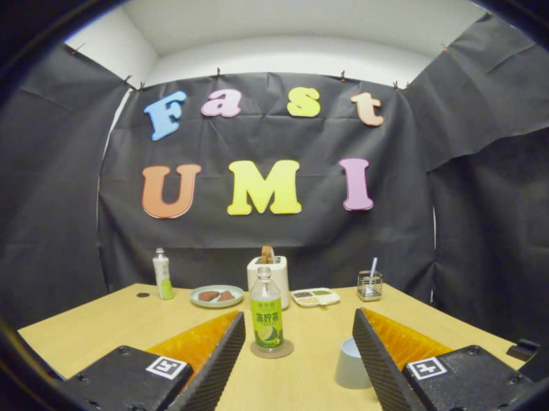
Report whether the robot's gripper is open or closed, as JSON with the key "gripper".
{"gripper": "open"}
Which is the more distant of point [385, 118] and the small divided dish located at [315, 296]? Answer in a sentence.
Of point [385, 118] and the small divided dish located at [315, 296], the one with the larger depth is point [385, 118].
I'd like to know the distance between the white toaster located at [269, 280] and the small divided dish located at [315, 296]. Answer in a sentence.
Measured in 3D, the distance from the white toaster located at [269, 280] to the small divided dish located at [315, 296] is 359 mm.
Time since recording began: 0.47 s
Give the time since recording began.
It has been 0.47 s since recording began.
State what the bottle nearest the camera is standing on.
The nearest bottle is standing on a round coaster on the table.
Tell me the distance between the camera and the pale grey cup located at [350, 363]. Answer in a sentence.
Looking through the camera, the pale grey cup located at [350, 363] is about 214 mm away.
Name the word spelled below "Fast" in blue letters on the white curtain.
"UMI", but the curtain is black and its letters aren't blue.
